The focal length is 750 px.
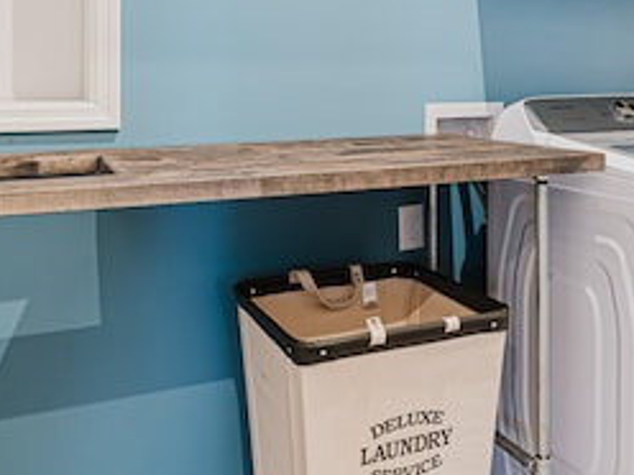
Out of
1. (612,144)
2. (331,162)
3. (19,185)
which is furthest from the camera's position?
(612,144)

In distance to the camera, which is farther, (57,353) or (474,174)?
(57,353)

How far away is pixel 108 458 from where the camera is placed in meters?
1.87

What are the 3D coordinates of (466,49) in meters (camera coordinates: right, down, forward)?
(0.43, -0.53, 2.04)

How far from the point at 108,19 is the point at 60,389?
0.84m

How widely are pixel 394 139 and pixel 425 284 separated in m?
0.38

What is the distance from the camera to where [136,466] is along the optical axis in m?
1.89

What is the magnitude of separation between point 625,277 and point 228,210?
0.94m

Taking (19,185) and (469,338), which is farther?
(469,338)

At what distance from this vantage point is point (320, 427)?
1480mm

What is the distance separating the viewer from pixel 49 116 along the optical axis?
169 centimetres

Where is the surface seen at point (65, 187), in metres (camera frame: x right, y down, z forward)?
(-0.36, -0.08, 1.14)

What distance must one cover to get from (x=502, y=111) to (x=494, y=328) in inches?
29.2

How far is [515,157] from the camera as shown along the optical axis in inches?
56.2

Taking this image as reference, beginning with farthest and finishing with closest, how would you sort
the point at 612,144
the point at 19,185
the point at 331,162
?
the point at 612,144, the point at 331,162, the point at 19,185

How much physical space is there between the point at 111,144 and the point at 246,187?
0.68m

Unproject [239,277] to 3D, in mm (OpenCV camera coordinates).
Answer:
(-183, 88, 1913)

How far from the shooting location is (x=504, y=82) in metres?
2.10

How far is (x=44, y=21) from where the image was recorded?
177 centimetres

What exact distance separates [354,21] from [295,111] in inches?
11.2

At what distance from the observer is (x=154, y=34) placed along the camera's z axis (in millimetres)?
1746

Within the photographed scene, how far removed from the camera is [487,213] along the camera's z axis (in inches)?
81.8

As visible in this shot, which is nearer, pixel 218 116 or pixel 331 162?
pixel 331 162
